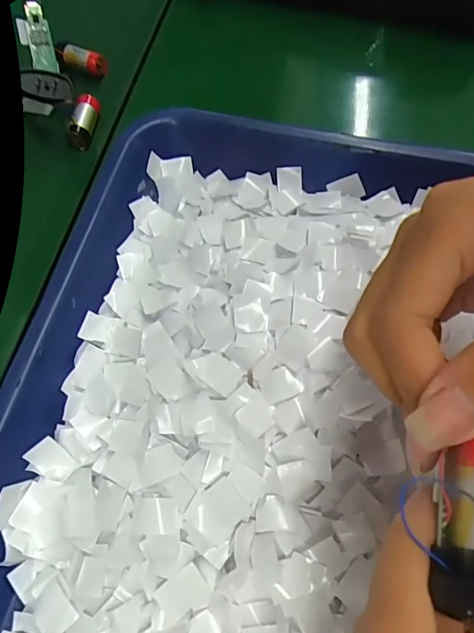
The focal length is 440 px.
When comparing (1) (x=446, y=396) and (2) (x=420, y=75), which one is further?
(2) (x=420, y=75)

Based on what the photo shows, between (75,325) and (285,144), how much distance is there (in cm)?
16.2

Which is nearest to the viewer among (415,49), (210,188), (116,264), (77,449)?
(77,449)

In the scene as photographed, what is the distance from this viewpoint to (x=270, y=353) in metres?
0.21

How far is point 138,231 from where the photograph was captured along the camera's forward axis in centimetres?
26.2

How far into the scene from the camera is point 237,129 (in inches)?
10.48

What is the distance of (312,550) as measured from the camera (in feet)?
0.62

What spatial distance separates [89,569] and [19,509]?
42 millimetres

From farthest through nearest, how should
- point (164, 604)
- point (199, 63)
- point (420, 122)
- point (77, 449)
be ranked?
point (199, 63) > point (420, 122) > point (77, 449) > point (164, 604)

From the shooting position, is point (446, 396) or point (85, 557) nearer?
point (446, 396)

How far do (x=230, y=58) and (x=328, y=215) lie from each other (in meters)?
0.29

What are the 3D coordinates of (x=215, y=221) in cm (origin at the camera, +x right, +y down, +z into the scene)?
(-1.3, -5.7, 26.0)

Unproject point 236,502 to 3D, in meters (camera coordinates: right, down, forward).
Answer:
(0.000, 0.083, 0.196)

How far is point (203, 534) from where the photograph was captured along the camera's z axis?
19.3 cm

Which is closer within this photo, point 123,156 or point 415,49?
point 123,156

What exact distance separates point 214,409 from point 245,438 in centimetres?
2.0

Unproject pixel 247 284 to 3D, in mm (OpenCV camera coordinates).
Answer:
(6, -16, 223)

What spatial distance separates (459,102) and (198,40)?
0.26 metres

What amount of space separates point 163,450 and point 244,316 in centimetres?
7.5

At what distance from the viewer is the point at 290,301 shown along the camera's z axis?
22.7 centimetres

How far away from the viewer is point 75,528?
0.20 metres

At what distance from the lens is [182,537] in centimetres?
19.4

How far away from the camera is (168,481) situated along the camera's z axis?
0.668 ft
